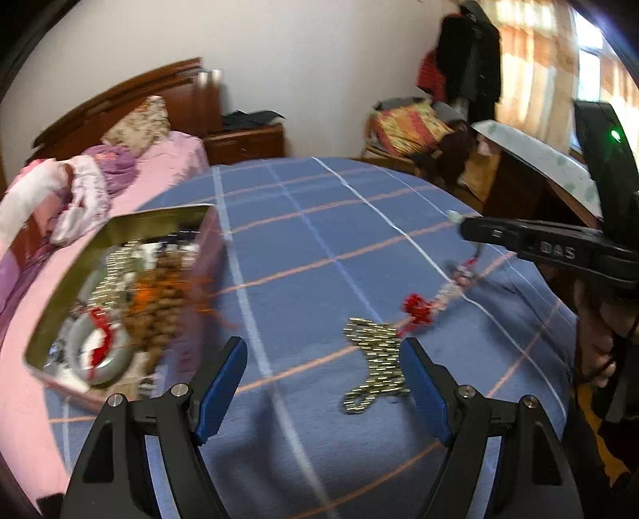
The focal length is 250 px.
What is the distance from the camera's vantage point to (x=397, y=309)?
0.197 meters

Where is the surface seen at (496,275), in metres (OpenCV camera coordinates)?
(0.190, 0.000, 0.219)

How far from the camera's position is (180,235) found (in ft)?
0.770

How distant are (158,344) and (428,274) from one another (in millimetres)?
231

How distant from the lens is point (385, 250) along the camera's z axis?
0.252 meters

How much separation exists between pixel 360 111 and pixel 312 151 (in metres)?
0.563

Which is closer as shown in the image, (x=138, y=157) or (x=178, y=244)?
(x=178, y=244)

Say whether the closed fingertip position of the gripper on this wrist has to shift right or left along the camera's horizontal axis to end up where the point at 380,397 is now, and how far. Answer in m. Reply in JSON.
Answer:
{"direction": "right", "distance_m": 0.038}

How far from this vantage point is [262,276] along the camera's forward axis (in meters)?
0.221

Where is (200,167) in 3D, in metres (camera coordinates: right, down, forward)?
(-0.691, -0.621, 1.189)

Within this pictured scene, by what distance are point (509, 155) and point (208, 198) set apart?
4.015 ft

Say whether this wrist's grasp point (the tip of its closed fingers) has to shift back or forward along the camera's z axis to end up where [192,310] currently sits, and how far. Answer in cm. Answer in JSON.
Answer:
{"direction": "forward", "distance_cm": 2.2}

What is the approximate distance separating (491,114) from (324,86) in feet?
4.384

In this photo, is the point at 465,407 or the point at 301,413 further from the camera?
the point at 301,413

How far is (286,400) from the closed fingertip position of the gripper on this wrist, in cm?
5.0

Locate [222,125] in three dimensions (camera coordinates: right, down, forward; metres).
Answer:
(-0.671, -1.021, 1.347)

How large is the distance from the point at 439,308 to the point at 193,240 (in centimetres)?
25.0

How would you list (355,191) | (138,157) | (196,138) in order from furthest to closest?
(196,138) → (138,157) → (355,191)

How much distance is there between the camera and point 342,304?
200 mm

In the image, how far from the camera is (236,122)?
4.563ft

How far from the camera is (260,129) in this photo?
4.529 ft

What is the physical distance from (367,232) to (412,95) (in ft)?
7.628

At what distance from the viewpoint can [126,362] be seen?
0.138 m

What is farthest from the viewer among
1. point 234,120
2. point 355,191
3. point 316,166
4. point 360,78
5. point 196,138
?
point 360,78

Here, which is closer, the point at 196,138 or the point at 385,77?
the point at 196,138

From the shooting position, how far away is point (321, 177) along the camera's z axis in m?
0.372

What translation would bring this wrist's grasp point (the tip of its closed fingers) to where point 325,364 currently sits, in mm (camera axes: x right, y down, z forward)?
(3, 26, 30)
